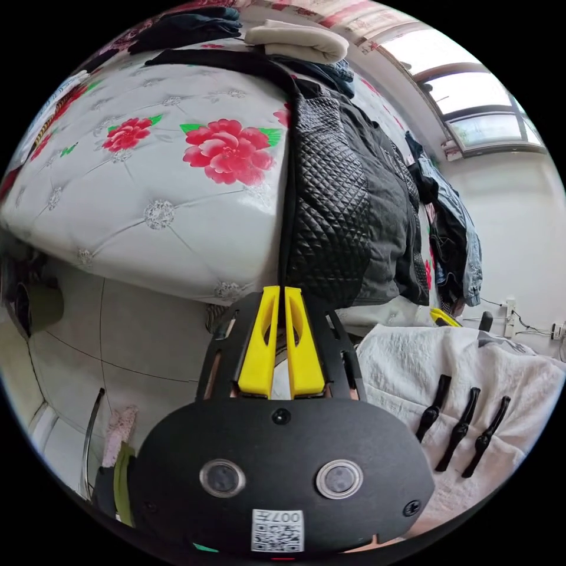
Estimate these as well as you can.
Which is closer to where the photo was taken from, the point at (x=147, y=277) or the point at (x=286, y=180)? Return JSON. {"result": "point at (x=147, y=277)"}
Depth of the point at (x=170, y=378) from the viewer? [millimetres] No need to be exact. Return JSON. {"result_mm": 758}
I'd like the distance from the camera to the point at (x=327, y=257). [millimetres] No need to be exact. Return JSON. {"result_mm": 203}
